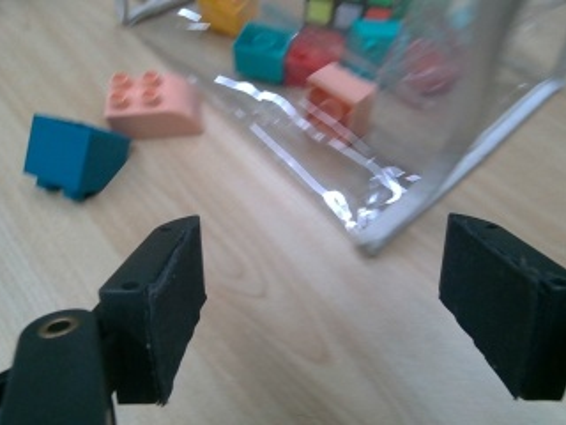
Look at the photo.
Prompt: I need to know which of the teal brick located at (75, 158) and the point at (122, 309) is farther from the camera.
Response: The farther one is the teal brick located at (75, 158).

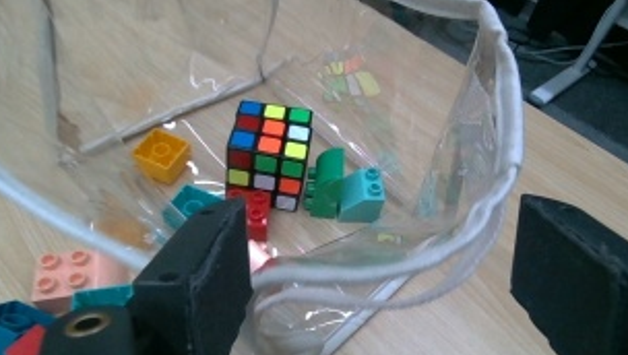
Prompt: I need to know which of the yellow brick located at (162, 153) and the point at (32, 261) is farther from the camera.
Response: The farther one is the yellow brick located at (162, 153).

